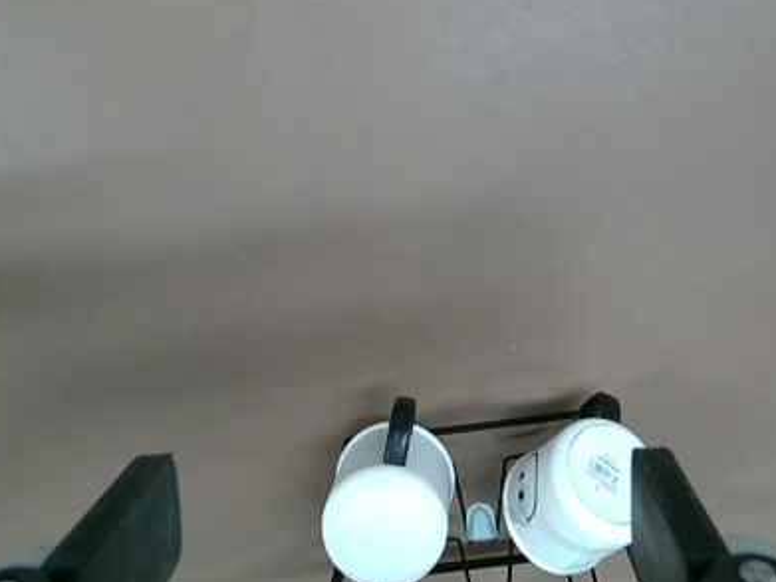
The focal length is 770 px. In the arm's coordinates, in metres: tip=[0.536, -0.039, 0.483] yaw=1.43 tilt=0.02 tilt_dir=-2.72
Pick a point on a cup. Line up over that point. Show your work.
Cup: pixel (384, 523)
Going straight down, the gripper lands at: (445, 198)
Gap right in the picture ≈ -0.041 m
Gap up in the picture ≈ -0.203 m
Picture right, in the arm's axes = (cos(yaw), sin(yaw)) = (cos(1.43), sin(1.43)) = (0.140, 0.990)
Picture up, in the arm's axes = (-sin(yaw), cos(yaw)) = (-0.990, 0.140)
Move = gap right × picture right + gap up × picture up = -0.041 × (0.140, 0.990) + (-0.203) × (-0.990, 0.140) = (0.195, -0.069) m
Goal = tip + move = (0.536, -0.039) + (0.195, -0.069) = (0.731, -0.108) m
Length of the move = √(0.195² + (-0.069)²) = 0.207 m
Lined up already (within 0.02 m)? 0.207 ≥ 0.02, so no
